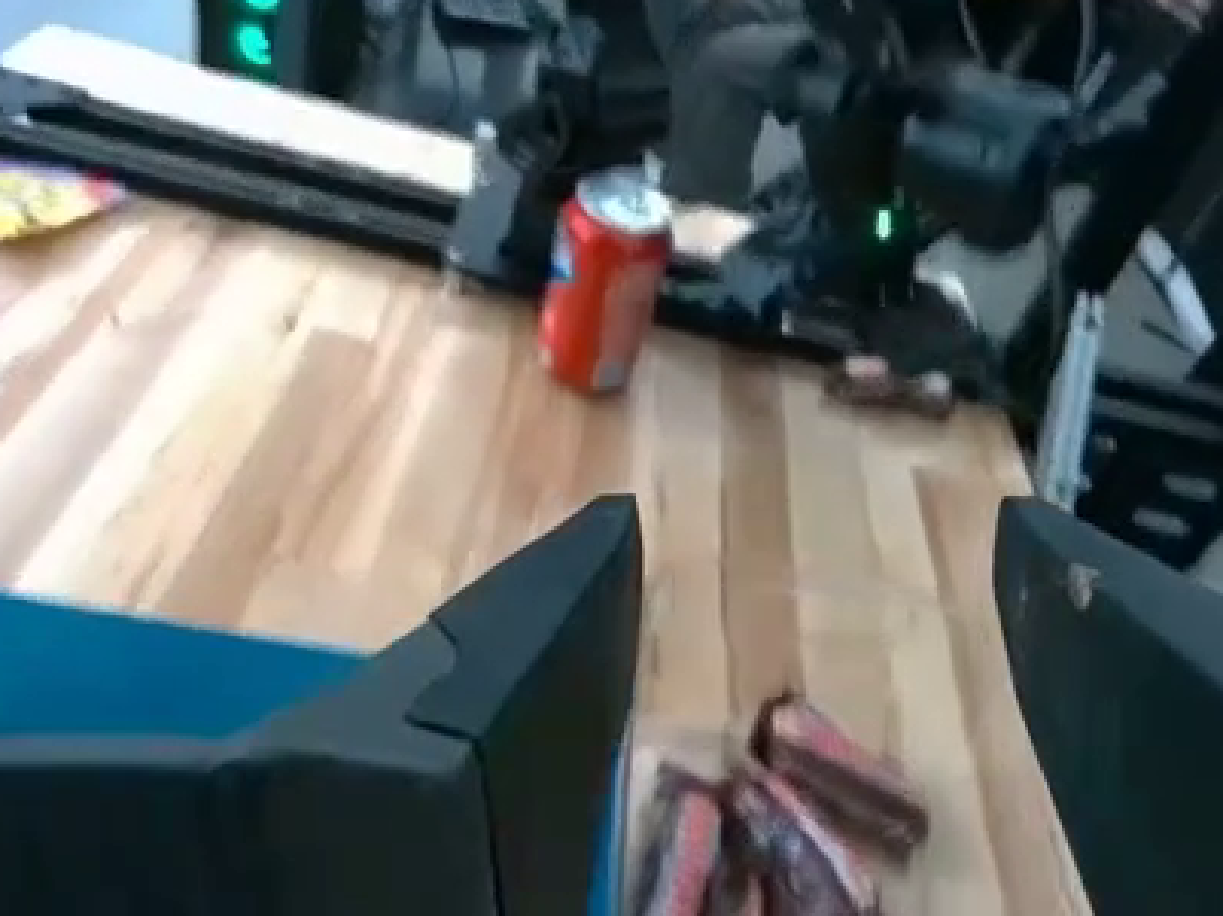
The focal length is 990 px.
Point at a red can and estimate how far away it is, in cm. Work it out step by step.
Pixel: (616, 220)
Opposite edges: (584, 390), (628, 169)
Apparent size = sqrt((628 - 584)^2 + (390 - 169)^2) = 225 px
Actual size ≈ 13.6 cm
Depth = focal length * actual size / apparent size = 990 * 13.6 / 225 = 59.8 cm
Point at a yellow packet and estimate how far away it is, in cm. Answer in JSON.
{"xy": [19, 202], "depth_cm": 57.3}
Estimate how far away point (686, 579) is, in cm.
52.7
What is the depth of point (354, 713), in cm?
6.1
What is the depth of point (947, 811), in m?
0.467
